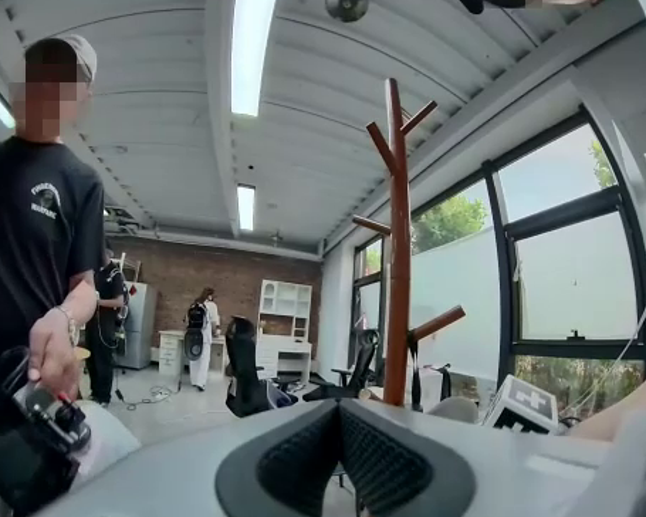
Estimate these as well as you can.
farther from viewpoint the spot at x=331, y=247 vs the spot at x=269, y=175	The spot at x=331, y=247
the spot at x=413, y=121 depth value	0.38 m
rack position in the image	x=399, y=247
